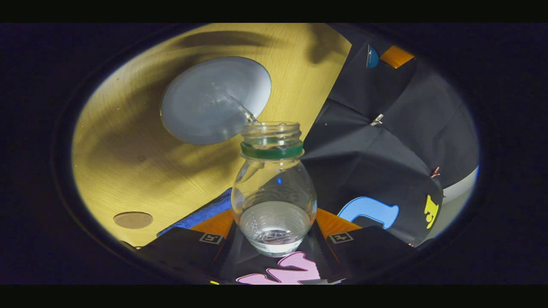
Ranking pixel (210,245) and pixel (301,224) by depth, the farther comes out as pixel (301,224).
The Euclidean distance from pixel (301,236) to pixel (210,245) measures 7 cm.
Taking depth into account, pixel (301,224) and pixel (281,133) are 7 cm apart.
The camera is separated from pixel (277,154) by 8 cm.
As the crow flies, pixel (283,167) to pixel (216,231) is 7 cm.
